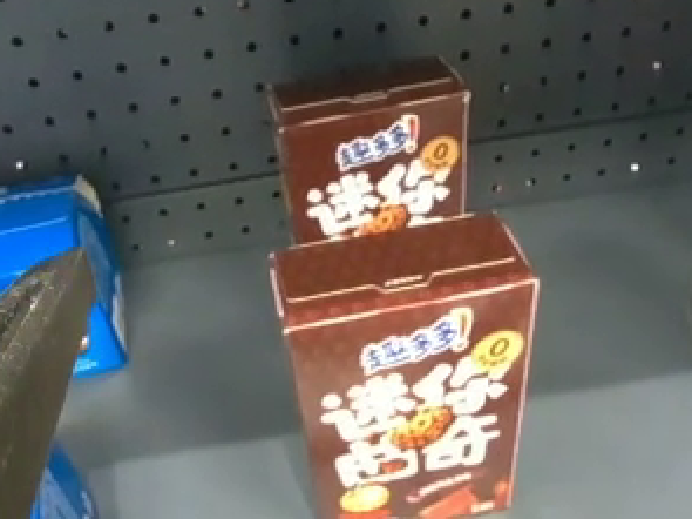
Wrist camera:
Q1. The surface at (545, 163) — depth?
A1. Roughly 524 mm.

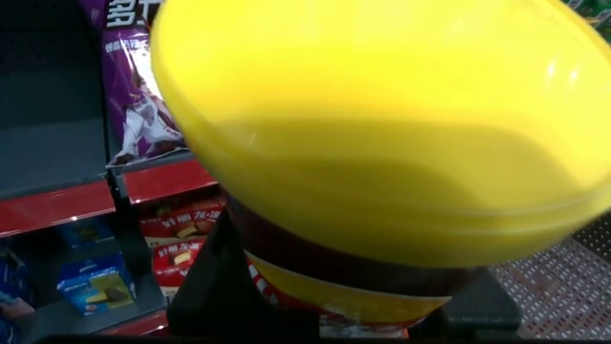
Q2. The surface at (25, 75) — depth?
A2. Roughly 500 mm.

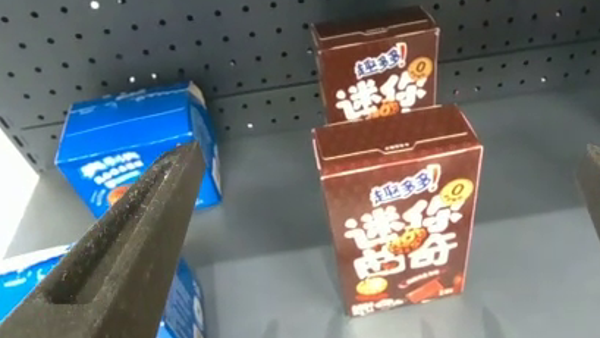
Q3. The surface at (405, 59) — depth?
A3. Roughly 412 mm.

